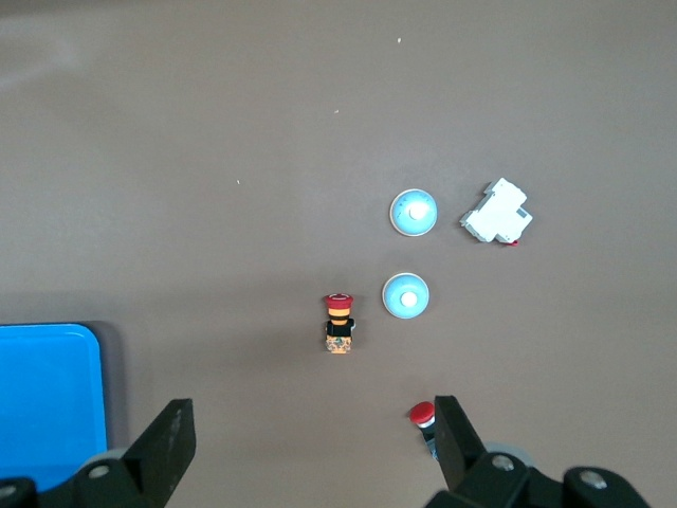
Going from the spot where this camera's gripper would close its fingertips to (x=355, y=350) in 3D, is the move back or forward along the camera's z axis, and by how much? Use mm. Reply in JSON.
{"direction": "forward", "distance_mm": 418}

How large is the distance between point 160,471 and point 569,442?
0.632 m

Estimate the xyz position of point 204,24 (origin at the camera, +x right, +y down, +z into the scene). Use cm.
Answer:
(-18.6, -31.6, 55.5)

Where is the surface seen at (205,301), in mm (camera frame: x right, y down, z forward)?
(-192, 64, 580)

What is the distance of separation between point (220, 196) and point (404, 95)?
28.9cm

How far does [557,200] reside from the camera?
56.1 cm

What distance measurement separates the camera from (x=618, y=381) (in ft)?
1.885

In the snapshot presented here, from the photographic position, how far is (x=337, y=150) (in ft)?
1.853

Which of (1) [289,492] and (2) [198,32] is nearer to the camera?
(2) [198,32]

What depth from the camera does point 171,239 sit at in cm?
57.5

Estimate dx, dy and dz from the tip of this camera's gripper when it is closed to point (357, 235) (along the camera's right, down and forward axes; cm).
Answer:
(3.3, -8.8, 40.8)

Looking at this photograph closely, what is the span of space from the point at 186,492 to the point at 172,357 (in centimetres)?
20.5

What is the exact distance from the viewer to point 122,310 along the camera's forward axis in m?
0.582

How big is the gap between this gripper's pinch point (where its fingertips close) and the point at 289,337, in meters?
0.426

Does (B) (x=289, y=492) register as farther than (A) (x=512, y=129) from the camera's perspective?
Yes

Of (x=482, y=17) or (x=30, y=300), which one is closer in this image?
(x=482, y=17)

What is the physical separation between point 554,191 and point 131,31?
2.044 feet

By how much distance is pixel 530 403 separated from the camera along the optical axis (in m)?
0.580

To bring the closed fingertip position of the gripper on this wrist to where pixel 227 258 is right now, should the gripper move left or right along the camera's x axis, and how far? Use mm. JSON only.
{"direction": "left", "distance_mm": 148}

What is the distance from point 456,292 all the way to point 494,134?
223 mm

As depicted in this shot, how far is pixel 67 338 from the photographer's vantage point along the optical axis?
22.96 inches

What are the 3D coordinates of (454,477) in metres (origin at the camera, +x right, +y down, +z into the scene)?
(0.034, 0.066, 0.121)

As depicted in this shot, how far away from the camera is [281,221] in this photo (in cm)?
57.2

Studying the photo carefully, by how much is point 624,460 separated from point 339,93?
25.93 inches

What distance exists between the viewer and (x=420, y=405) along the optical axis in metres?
0.579
